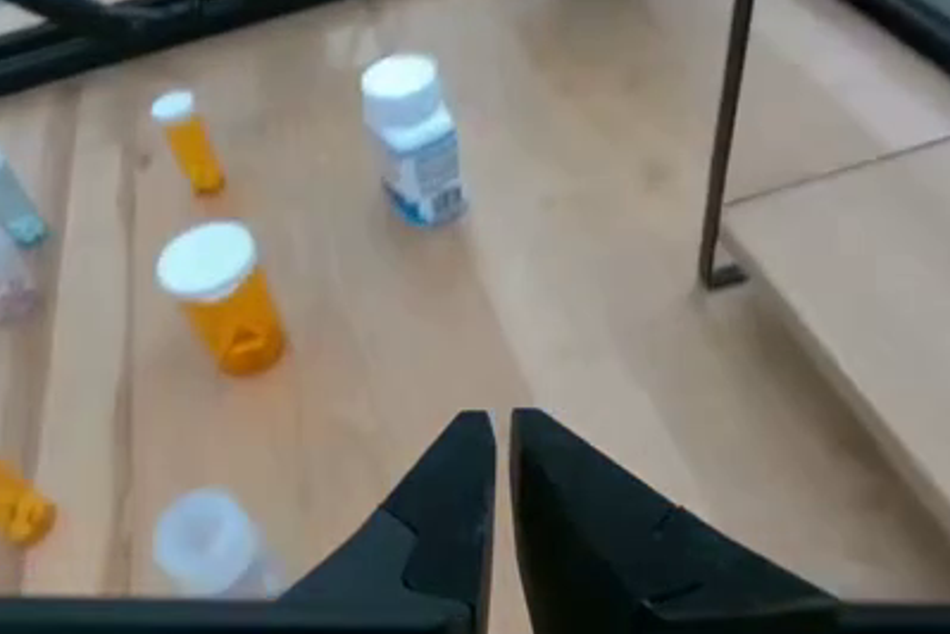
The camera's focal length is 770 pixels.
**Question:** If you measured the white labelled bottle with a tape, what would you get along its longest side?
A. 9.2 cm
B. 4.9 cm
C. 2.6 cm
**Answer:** A

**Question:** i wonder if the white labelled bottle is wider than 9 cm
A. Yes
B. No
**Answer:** B

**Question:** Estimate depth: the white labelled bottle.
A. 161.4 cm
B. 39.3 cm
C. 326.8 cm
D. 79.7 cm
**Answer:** B

